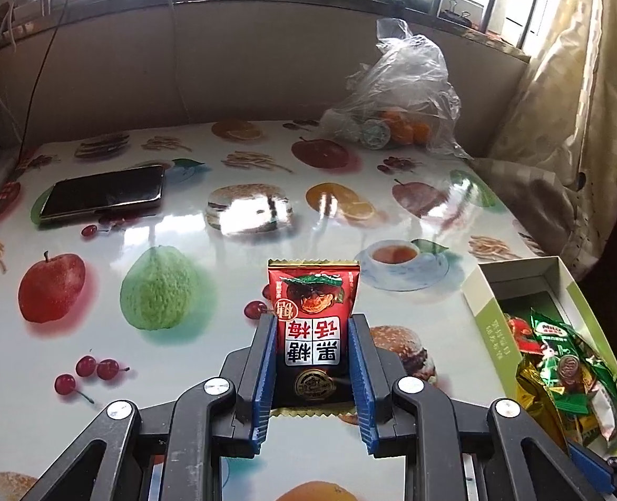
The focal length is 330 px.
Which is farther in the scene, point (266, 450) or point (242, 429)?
point (266, 450)

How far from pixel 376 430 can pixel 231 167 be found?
37.4 cm

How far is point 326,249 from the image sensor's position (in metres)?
0.32

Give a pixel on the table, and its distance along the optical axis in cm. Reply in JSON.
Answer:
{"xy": [185, 236], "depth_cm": 30.3}

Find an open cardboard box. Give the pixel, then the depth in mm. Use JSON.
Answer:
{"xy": [488, 310], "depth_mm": 255}

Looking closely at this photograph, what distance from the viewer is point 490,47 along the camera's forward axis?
0.52 m

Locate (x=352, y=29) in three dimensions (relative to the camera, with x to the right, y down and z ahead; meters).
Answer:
(0.075, -0.371, 0.451)

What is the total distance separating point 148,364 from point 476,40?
29.75 inches

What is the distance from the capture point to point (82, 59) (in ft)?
1.15

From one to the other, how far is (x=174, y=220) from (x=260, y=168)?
0.14m

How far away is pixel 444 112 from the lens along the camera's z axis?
0.41 meters

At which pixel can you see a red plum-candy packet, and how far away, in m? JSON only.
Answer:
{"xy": [313, 318], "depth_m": 0.119}

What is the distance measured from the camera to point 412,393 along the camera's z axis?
7.5 cm

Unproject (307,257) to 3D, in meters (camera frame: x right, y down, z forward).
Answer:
(-0.001, 0.006, 0.306)

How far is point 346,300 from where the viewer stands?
0.12 meters

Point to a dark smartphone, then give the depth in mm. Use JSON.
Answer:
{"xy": [104, 193], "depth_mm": 317}

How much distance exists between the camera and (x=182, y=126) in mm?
454

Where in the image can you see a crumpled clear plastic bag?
(399, 94)

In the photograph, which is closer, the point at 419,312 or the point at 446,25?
the point at 419,312

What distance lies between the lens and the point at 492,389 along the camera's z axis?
228 millimetres

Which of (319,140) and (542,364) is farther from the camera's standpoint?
(319,140)

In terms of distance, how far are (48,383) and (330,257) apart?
279 millimetres
